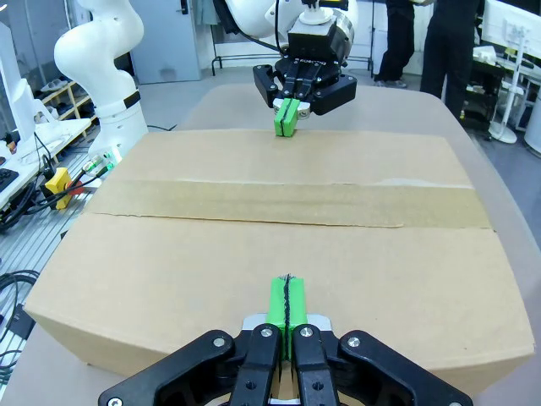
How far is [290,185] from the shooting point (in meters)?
0.233

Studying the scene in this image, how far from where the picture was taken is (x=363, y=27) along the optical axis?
323.9 cm

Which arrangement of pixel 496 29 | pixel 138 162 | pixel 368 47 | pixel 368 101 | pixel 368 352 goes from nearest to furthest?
pixel 368 352 → pixel 138 162 → pixel 368 101 → pixel 496 29 → pixel 368 47

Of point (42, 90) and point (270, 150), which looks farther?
point (42, 90)

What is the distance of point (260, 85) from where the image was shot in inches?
12.89

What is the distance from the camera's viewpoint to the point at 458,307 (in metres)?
0.143

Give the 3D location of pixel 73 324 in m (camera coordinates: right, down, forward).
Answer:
(-0.121, 0.069, 0.149)

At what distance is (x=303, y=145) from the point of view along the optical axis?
0.946ft

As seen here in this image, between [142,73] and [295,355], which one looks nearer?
[295,355]

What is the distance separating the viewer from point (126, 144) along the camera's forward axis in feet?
2.181

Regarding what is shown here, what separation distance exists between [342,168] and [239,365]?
188mm

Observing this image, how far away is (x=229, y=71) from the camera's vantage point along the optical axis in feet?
12.285

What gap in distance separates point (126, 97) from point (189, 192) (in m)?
0.513

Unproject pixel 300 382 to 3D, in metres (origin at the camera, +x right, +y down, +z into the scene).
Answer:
(0.009, 0.050, 0.080)

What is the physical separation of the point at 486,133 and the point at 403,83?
123.9cm

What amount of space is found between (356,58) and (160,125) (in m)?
2.599

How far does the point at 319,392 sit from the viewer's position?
7.6 cm

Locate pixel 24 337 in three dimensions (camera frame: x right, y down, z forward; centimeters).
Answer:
(-43.1, 22.1, 37.0)

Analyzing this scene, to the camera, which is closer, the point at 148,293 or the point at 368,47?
the point at 148,293

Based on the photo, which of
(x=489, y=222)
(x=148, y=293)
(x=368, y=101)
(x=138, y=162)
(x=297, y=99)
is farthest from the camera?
(x=368, y=101)

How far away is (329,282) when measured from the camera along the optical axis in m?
0.165

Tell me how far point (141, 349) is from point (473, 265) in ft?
0.667

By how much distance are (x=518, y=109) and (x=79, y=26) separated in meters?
3.460
